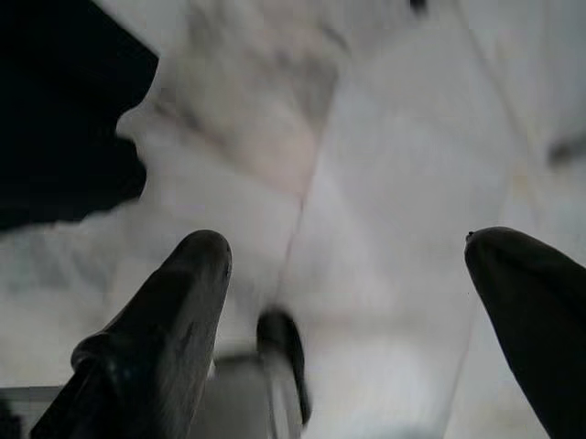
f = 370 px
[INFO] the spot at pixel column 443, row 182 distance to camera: 66cm
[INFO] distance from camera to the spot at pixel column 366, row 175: 65cm
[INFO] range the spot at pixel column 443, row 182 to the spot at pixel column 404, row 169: 7cm
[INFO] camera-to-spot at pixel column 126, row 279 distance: 64cm
